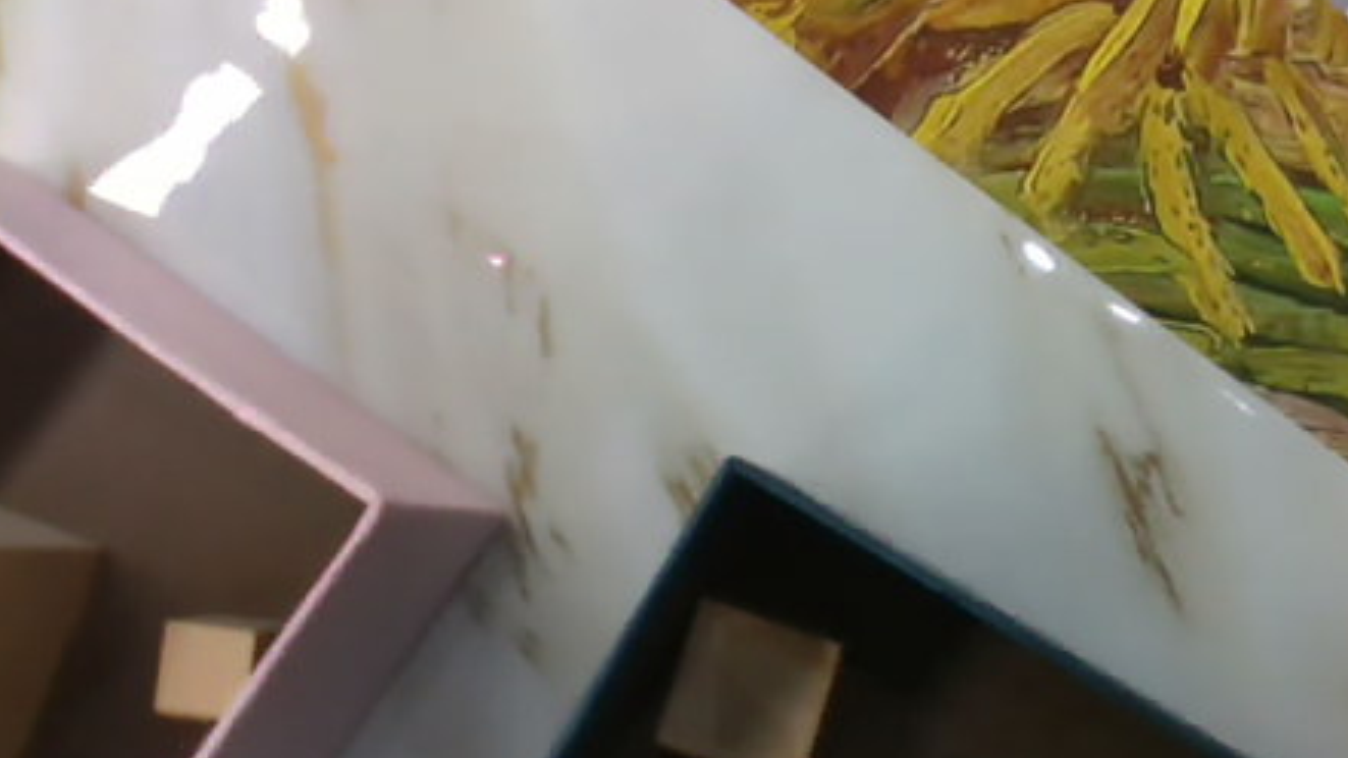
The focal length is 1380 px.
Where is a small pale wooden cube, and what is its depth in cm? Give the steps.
Location: (747, 695)
Opposite edges: (678, 672), (820, 719)
Span in pixels = √((820 - 678)² + (719 - 672)²) = 150 px
Real span ≈ 3.1 cm
Distance = focal length · real span / span in pixels = 1380 · 3.1 / 150 = 28.5 cm
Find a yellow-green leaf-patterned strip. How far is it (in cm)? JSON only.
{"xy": [1334, 206], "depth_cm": 31.2}
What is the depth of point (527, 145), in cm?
32.2
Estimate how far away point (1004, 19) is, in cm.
31.9
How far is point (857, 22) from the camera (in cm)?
32.1
